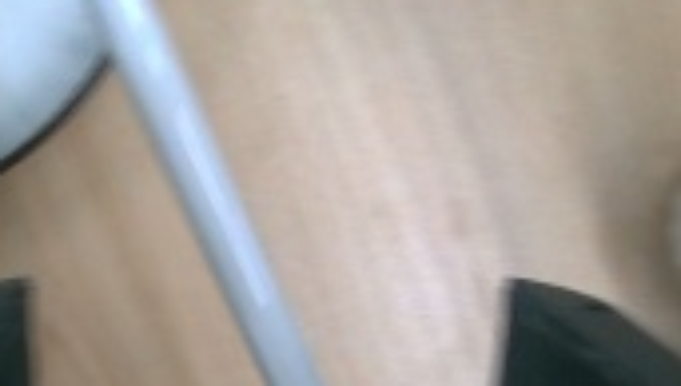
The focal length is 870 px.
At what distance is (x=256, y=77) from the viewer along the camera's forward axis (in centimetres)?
25.0

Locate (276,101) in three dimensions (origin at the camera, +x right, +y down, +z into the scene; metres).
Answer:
(-0.019, -0.026, 0.250)

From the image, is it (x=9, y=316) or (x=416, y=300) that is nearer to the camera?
(x=9, y=316)

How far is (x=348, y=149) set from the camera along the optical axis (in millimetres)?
253

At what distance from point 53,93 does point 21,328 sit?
12.6 cm

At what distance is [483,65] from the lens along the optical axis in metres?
0.262

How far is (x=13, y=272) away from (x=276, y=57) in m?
0.096

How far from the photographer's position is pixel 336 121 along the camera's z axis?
0.830 feet

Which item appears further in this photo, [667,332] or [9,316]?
[667,332]

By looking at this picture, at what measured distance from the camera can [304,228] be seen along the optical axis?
249 millimetres

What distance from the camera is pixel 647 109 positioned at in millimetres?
270

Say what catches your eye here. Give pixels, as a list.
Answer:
- chopstick (225,252)

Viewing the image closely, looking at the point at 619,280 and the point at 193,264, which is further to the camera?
the point at 619,280

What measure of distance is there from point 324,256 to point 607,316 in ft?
0.514

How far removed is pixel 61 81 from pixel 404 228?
0.104 meters

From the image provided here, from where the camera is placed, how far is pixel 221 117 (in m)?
0.247

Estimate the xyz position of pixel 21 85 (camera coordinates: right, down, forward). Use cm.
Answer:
(-8.1, -2.8, 21.5)

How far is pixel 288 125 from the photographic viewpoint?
250 millimetres
